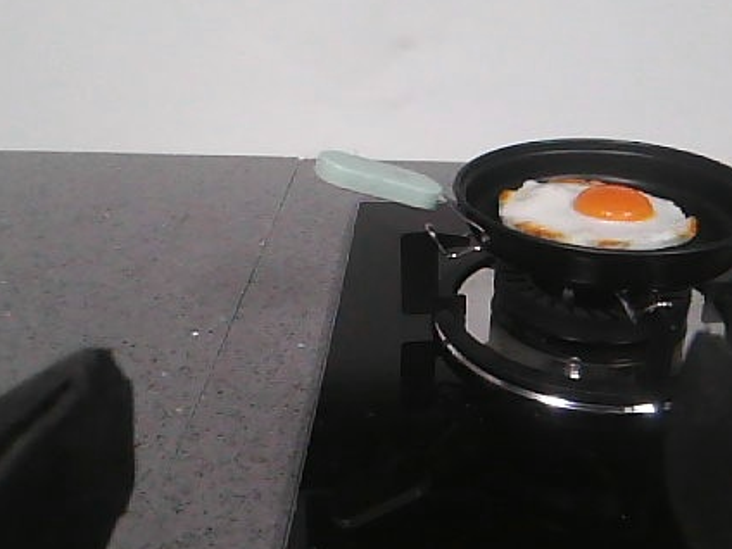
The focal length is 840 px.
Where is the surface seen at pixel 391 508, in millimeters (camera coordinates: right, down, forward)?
(11, 99, 367)

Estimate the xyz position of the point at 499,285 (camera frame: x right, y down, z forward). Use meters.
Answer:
(0.075, 0.006, 0.473)

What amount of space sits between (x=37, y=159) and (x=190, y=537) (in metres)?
0.481

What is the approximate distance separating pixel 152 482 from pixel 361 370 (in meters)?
0.121

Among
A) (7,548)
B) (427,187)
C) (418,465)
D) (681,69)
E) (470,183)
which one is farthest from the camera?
(681,69)

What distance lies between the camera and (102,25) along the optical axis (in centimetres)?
69.6

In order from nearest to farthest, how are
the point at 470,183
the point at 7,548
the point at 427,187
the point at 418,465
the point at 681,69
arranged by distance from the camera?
the point at 7,548 → the point at 418,465 → the point at 427,187 → the point at 470,183 → the point at 681,69

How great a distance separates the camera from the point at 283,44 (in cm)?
69.3

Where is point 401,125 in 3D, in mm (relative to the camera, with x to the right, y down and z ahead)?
(30, -129, 723)

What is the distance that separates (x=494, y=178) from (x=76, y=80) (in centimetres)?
40.3

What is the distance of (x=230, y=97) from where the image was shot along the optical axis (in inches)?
28.35

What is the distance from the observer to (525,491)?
37.2cm

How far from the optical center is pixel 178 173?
713mm

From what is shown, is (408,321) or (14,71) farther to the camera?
(14,71)

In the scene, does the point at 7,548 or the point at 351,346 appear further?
the point at 351,346

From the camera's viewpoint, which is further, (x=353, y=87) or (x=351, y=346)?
(x=353, y=87)

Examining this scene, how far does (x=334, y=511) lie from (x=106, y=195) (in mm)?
394

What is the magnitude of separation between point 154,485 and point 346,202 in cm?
31.8

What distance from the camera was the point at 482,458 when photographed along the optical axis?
0.392 metres

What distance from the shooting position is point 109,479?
99 mm

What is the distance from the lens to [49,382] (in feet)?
0.303

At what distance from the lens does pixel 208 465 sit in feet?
1.307

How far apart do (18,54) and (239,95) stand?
180 millimetres
